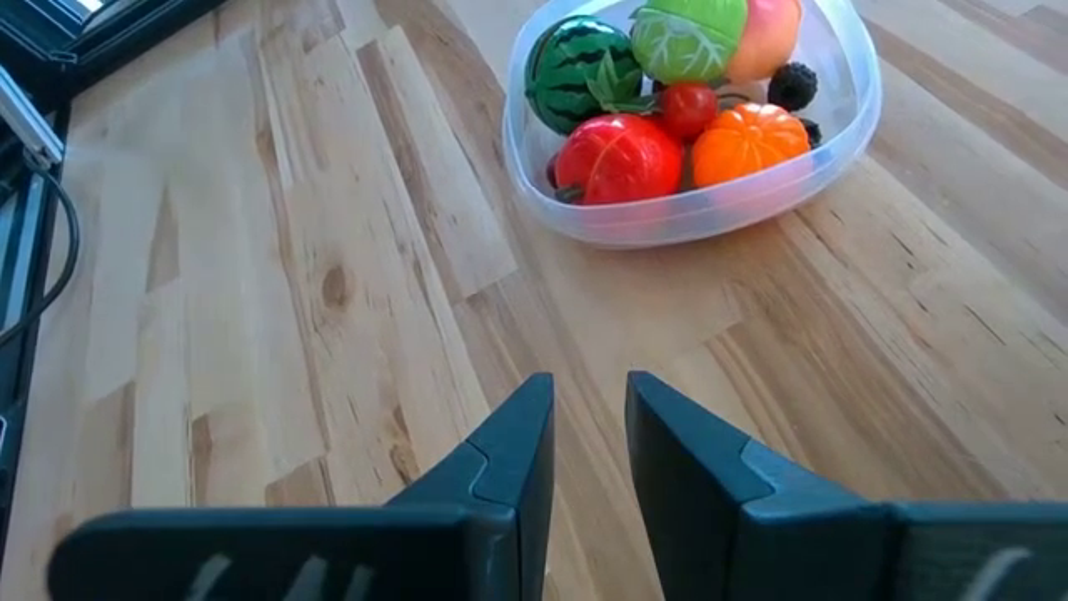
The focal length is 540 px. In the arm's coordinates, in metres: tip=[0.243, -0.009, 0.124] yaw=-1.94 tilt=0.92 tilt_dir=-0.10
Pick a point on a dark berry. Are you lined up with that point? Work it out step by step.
Dark berry: at (793, 82)
Spot straight below the gripper: (681, 505)
Gap right in the picture ≈ 0.085 m
Gap up in the picture ≈ 0.198 m
Picture right, in the arm's axes = (cos(yaw), sin(yaw)) = (cos(-1.94), sin(-1.94)) = (-0.361, -0.933)
Picture up, in the arm's axes = (-sin(yaw), cos(yaw)) = (0.933, -0.361)
Move = gap right * picture right + gap up * picture up = 0.085 * (-0.361, -0.933) + 0.198 * (0.933, -0.361) = (0.154, -0.151) m
New position = tip + move = (0.243, -0.009) + (0.154, -0.151) = (0.397, -0.160) m
Length of the move = sqrt(0.154^2 + (-0.151)^2) = 0.216 m
Lined up (within 0.02 m)? 0.216 >= 0.02, so no
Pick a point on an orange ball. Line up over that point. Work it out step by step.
Orange ball: at (753, 142)
Spot straight below the gripper: (681, 505)
Gap right in the picture ≈ 0.057 m
Gap up in the picture ≈ 0.154 m
Picture right, in the arm's axes = (cos(yaw), sin(yaw)) = (cos(-1.94), sin(-1.94)) = (-0.361, -0.933)
Picture up, in the arm's axes = (-sin(yaw), cos(yaw)) = (0.933, -0.361)
Move = gap right * picture right + gap up * picture up = 0.057 * (-0.361, -0.933) + 0.154 * (0.933, -0.361) = (0.123, -0.109) m
New position = tip + move = (0.243, -0.009) + (0.123, -0.109) = (0.366, -0.118) m
Length of the move = sqrt(0.123^2 + (-0.109)^2) = 0.164 m
Lined up already (within 0.02 m)? 0.164 >= 0.02, so no
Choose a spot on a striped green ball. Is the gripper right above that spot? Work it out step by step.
Striped green ball: at (583, 67)
Spot straight below the gripper: (681, 505)
Gap right in the picture ≈ -0.015 m
Gap up in the picture ≈ 0.203 m
Picture right, in the arm's axes = (cos(yaw), sin(yaw)) = (cos(-1.94), sin(-1.94)) = (-0.361, -0.933)
Picture up, in the arm's axes = (-sin(yaw), cos(yaw)) = (0.933, -0.361)
Move = gap right * picture right + gap up * picture up = -0.015 * (-0.361, -0.933) + 0.203 * (0.933, -0.361) = (0.195, -0.059) m
New position = tip + move = (0.243, -0.009) + (0.195, -0.059) = (0.438, -0.068) m
Length of the move = sqrt(0.195^2 + (-0.059)^2) = 0.204 m
Lined up (within 0.02 m)? 0.204 >= 0.02, so no
